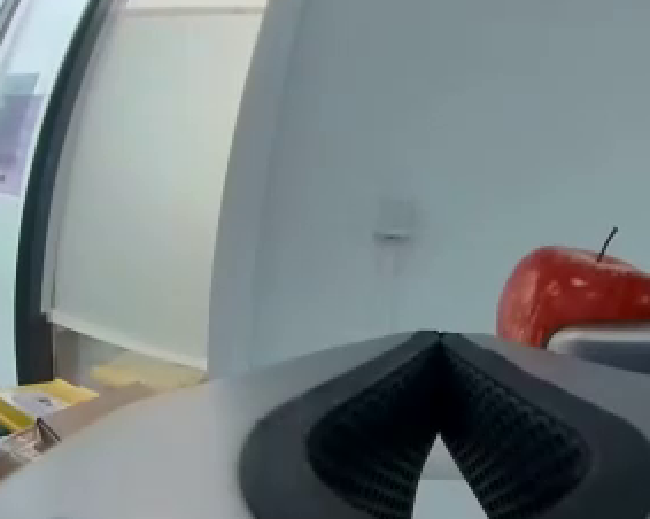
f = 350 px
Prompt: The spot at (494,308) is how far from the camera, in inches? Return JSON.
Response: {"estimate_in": 26.3}

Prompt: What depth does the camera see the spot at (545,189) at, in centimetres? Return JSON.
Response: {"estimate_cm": 63.6}

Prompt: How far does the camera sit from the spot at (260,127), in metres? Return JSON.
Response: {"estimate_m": 0.728}

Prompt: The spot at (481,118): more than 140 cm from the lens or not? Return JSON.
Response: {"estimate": false}

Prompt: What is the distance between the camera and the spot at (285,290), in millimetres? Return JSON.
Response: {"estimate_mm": 743}

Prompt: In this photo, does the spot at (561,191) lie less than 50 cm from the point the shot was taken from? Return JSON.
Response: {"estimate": false}

